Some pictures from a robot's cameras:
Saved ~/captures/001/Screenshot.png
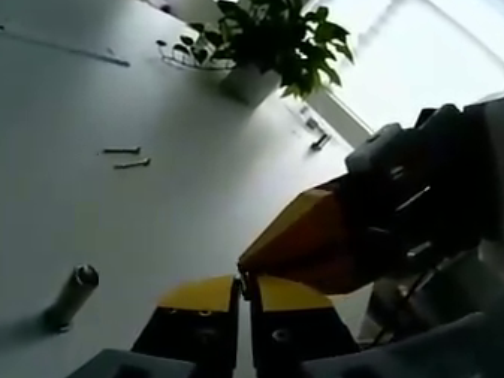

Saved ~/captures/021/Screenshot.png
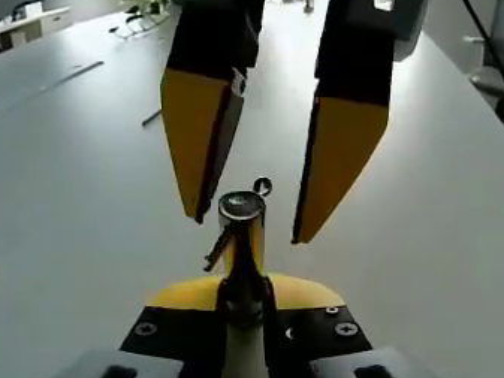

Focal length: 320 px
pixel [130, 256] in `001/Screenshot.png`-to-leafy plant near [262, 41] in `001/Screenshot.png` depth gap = 0.514 meters
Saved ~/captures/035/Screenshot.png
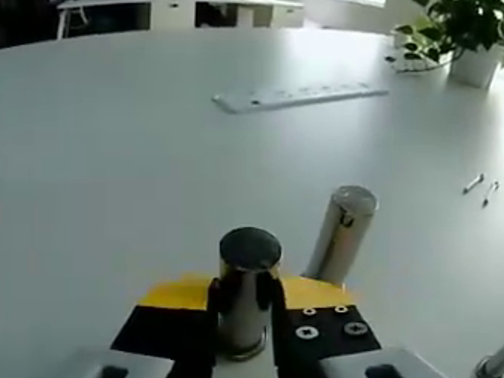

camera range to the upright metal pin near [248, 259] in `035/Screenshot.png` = 0.098 meters
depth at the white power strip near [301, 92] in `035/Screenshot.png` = 0.415 meters
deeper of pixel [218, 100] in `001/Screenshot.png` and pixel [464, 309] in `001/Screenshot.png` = Pixel [464, 309] in `001/Screenshot.png`
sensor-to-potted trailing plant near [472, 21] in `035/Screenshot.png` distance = 0.535 meters
